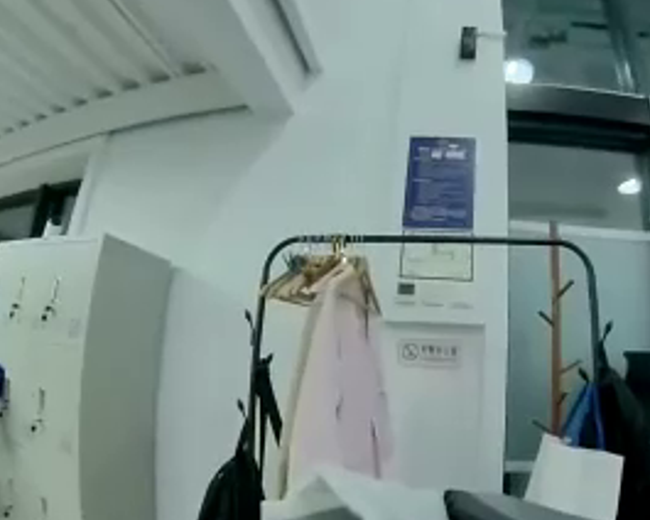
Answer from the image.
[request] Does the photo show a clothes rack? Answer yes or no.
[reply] Yes
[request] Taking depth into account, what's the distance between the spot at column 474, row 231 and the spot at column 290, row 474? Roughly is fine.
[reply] 115 centimeters
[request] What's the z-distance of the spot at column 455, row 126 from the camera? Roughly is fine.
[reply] 163 centimeters
